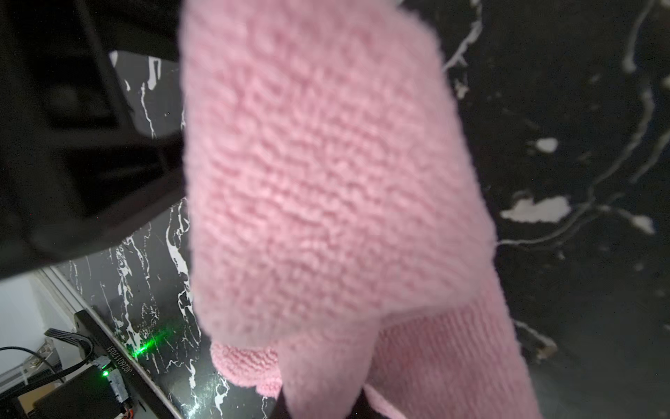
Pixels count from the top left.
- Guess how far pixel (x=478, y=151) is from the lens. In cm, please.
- About 7.3 cm.
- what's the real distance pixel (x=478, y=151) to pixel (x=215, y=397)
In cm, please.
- Somewhere around 24.5 cm.
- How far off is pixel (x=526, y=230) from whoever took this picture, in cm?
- Somewhere near 7.2 cm.
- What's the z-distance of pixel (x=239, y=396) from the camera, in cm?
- Depth: 17.5 cm.
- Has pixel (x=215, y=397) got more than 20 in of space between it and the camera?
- nope
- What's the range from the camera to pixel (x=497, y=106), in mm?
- 69 mm from the camera.
